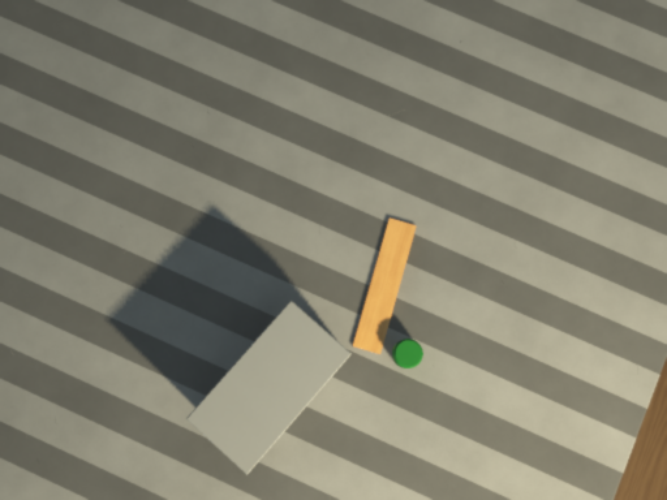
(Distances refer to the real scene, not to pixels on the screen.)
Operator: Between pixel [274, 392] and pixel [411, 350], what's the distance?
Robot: 0.12 m
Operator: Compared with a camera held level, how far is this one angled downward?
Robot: 81°
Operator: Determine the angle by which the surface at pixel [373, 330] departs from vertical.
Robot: 90°
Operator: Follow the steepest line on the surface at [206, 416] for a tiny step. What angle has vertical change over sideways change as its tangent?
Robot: 0°
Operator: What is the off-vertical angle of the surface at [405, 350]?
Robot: 89°
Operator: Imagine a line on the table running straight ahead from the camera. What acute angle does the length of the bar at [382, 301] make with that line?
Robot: 13°
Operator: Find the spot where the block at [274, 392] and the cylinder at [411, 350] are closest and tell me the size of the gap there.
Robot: 0.03 m
